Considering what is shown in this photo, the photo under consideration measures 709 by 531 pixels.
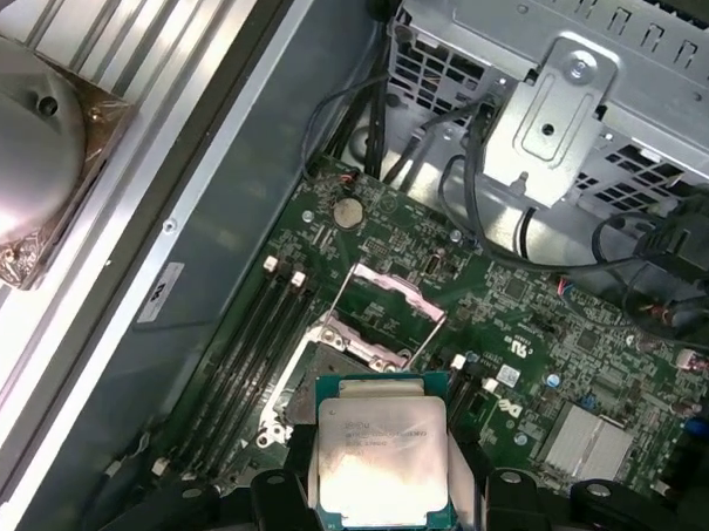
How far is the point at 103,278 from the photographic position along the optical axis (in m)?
0.166

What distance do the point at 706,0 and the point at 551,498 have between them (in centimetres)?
26.5

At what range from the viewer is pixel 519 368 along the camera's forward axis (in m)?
0.307

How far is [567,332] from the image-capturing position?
30.8 cm

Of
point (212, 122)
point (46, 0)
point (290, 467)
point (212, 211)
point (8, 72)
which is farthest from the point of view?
point (46, 0)

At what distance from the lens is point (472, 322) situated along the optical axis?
1.016ft

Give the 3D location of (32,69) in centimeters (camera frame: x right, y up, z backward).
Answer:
(-22.2, 13.5, -31.8)

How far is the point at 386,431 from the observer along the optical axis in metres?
0.155

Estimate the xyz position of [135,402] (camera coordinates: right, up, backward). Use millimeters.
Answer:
(-119, -74, -251)

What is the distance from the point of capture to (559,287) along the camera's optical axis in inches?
11.51

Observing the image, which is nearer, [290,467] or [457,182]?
[290,467]

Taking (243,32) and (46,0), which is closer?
(243,32)

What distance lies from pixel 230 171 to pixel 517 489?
0.163 m

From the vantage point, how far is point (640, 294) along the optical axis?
1.012ft

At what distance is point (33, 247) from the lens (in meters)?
0.335

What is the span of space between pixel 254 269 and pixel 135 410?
0.111 meters

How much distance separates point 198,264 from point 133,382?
6.7 cm
